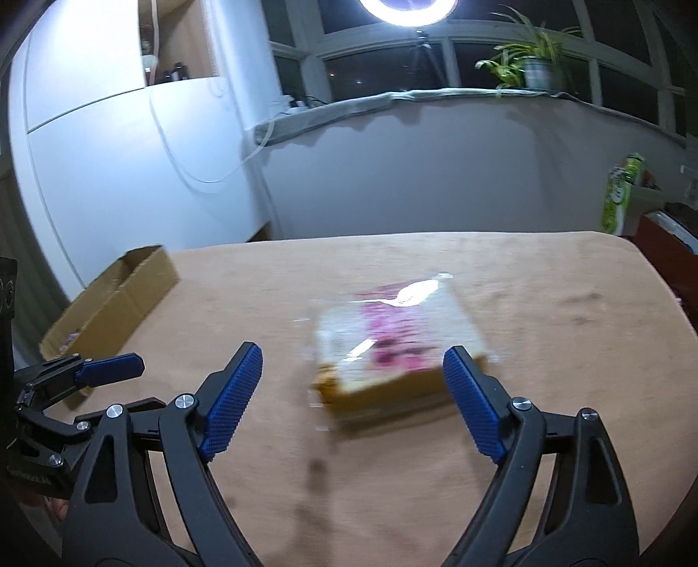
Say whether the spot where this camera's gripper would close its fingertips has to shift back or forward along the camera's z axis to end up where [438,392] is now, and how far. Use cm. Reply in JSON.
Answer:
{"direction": "forward", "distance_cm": 2.7}

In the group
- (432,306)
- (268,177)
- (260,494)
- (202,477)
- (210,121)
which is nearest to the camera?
(202,477)

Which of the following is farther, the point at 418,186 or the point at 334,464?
the point at 418,186

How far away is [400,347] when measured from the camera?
0.158 metres

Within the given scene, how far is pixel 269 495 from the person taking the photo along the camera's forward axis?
0.116 m

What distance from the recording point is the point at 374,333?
169 mm

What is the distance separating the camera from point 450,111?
54.7 cm

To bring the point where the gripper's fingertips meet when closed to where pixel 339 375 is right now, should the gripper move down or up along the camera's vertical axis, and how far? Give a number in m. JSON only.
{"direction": "down", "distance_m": 0.022}

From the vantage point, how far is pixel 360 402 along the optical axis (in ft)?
0.482

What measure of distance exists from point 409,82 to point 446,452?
151.3 centimetres

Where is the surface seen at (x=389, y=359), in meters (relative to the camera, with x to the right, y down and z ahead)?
(0.024, 0.049, 0.154)

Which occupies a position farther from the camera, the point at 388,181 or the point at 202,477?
the point at 388,181

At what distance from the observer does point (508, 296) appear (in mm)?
212

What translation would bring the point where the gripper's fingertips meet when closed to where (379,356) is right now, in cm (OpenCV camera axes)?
(1.7, 1.1, 2.8)

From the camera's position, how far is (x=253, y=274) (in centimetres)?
33.5

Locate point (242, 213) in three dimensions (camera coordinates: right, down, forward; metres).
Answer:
(-0.321, -0.190, 0.754)

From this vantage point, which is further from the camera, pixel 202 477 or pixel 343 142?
pixel 343 142

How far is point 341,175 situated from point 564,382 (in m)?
0.717

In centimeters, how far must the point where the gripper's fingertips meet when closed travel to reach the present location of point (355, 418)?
6.0

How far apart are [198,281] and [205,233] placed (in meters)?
0.328

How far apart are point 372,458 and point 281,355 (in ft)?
0.382

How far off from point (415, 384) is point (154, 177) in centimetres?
62.4

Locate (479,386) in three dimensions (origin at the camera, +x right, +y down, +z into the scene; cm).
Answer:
(4.5, 3.8, 8.0)

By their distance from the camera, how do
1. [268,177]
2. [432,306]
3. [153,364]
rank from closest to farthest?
[432,306]
[153,364]
[268,177]

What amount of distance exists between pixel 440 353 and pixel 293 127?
2.409ft

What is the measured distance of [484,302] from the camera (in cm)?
21.4

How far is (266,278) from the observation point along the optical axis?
1.040 feet
